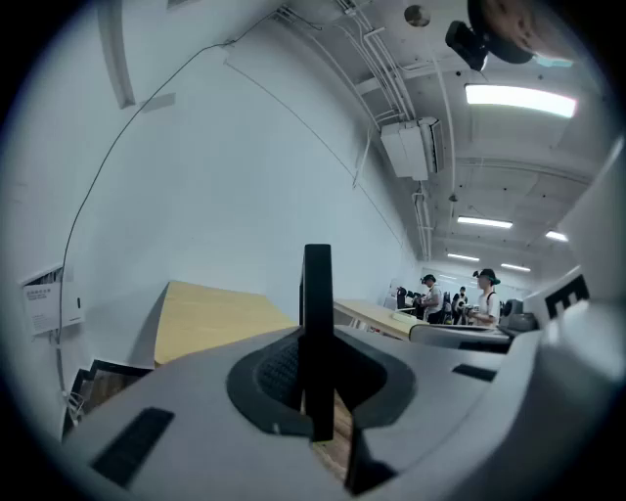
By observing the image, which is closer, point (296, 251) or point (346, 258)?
point (296, 251)

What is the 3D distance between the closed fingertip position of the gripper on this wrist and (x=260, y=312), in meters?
0.718

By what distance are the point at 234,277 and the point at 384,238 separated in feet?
7.780

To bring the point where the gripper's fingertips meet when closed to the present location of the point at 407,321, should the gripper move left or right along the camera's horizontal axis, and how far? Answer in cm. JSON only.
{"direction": "right", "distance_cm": 95.1}

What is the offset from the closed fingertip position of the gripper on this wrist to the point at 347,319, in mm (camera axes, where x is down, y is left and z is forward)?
(921, -458, 1839)

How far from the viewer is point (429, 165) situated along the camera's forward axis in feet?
5.863

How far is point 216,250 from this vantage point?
762mm

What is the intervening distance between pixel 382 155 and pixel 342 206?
1539 mm

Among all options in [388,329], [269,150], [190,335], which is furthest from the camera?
[388,329]

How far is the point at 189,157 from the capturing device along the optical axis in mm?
566

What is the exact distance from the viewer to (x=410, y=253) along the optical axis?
13.667ft

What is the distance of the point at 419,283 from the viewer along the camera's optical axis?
220.00 inches

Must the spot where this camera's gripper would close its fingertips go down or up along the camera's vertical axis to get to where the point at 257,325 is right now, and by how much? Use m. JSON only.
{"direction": "down", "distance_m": 0.267}

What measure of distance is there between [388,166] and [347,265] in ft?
6.601

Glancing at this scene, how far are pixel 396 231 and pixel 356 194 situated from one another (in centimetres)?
175.3

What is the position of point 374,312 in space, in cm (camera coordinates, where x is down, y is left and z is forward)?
(66.5, -63.5, 145.1)

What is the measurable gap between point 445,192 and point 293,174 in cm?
392.0

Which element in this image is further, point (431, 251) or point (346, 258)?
point (431, 251)

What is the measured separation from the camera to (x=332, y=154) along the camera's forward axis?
50.38 inches

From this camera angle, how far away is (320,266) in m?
0.090

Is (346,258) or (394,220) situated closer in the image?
(346,258)

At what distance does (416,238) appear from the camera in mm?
4356

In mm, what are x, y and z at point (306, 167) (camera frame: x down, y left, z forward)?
(-677, 66, 1111)

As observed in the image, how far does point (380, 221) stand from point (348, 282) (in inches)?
44.59

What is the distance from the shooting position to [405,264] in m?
3.850

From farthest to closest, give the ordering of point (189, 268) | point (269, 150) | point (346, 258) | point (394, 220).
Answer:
1. point (394, 220)
2. point (346, 258)
3. point (269, 150)
4. point (189, 268)

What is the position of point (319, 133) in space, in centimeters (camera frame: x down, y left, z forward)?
(-106.3, -4.2, 113.3)
